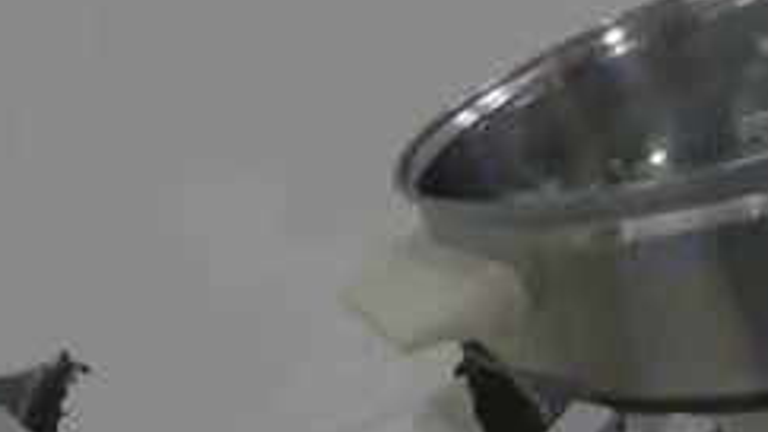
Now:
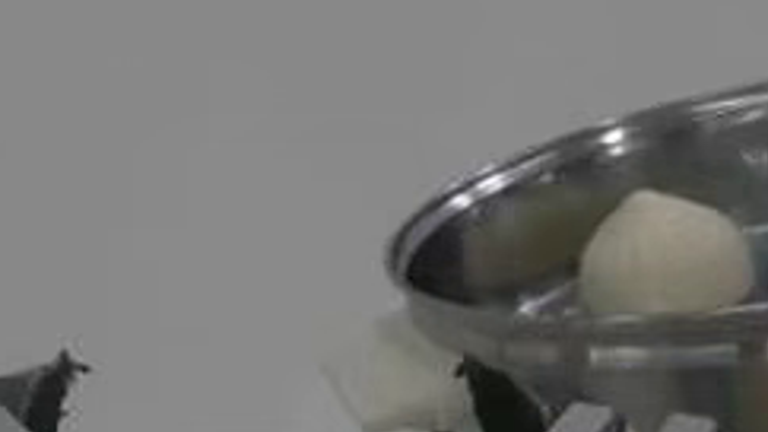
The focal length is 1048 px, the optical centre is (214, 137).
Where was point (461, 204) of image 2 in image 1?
[467, 121]
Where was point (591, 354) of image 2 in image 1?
[624, 228]
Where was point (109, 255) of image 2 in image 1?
[94, 237]
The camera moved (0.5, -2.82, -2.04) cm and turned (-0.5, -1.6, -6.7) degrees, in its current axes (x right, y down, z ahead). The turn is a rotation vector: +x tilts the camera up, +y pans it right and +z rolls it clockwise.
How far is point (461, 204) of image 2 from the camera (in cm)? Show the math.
In image 1: (467, 121)
Lens distortion: small
Corrected for the turn = (467, 121) rotated by (0.5, 1.6, 6.7) degrees = (499, 143)
Disparity in y = 143 - 204 = -61 px
Pixels from centre = 143 - 137 = 6 px
Depth = (focal length * move down - pixels from centre * move ahead) / disparity = (1048 * (-2.82) - 6 * (-2.04)) / (-61) = (-2955.36 - (-12.24)) / (-61) = -2943.12 / (-61) = 48.2 cm
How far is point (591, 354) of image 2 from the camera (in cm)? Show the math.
In image 1: (624, 228)
Lens distortion: small
Corrected for the turn = (624, 228) rotated by (0.5, 1.6, 6.7) degrees = (645, 269)
Disparity in y = 269 - 354 = -85 px
Pixels from centre = 269 - 137 = 132 px
Depth = (focal length * move down - pixels from centre * move ahead) / disparity = (1048 * (-2.82) - 132 * (-2.04)) / (-85) = (-2955.36 - (-269.28)) / (-85) = -2686.08 / (-85) = 31.6 cm
